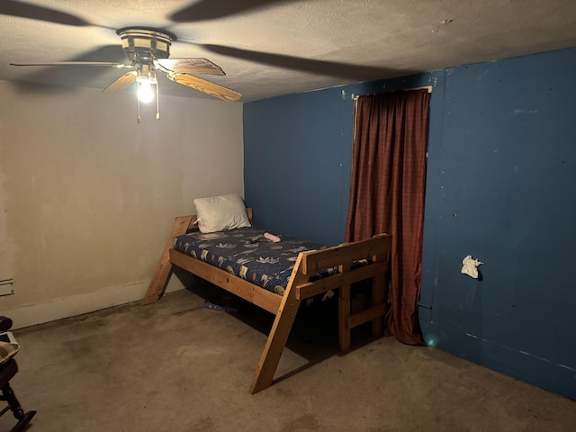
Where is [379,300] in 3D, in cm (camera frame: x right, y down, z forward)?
(72, 66, 304)

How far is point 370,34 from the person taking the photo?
1863 millimetres

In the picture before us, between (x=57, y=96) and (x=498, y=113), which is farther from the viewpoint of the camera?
(x=57, y=96)

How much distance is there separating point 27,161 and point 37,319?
4.43ft

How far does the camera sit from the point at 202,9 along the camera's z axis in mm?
1561

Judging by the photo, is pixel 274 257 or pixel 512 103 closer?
pixel 512 103

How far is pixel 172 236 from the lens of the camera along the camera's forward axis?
3.88 metres

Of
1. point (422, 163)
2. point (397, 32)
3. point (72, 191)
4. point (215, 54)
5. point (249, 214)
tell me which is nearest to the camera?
point (397, 32)

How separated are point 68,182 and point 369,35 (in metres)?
2.84

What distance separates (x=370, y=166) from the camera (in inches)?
121

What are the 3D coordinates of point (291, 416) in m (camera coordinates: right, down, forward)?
(0.02, 1.12, 2.16)

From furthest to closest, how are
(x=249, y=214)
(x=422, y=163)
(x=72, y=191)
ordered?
(x=249, y=214) → (x=72, y=191) → (x=422, y=163)

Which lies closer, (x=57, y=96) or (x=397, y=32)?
(x=397, y=32)

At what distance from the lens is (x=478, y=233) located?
8.57 feet

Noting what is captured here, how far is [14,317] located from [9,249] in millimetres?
572

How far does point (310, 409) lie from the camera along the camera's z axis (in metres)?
2.22

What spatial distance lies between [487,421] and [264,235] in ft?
7.69

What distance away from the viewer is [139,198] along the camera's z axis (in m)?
3.80

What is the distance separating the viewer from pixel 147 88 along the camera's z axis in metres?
2.05

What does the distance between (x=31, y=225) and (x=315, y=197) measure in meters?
2.49

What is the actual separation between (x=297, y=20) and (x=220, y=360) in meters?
2.22

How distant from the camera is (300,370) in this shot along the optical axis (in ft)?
8.59

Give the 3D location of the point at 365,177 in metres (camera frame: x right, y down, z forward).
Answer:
(0.63, -0.31, 3.13)
